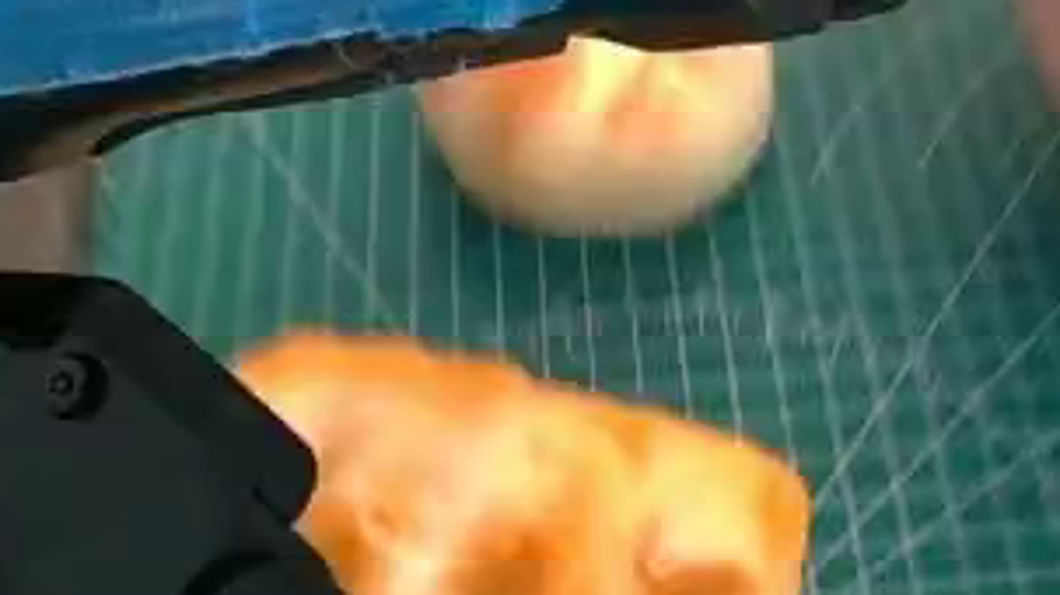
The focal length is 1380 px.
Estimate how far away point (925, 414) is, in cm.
28.3
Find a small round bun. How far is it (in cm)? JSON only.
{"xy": [599, 138], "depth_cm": 28.4}
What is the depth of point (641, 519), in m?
0.220
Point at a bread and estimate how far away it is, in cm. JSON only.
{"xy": [589, 554], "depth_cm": 21.3}
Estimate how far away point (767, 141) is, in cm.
32.6
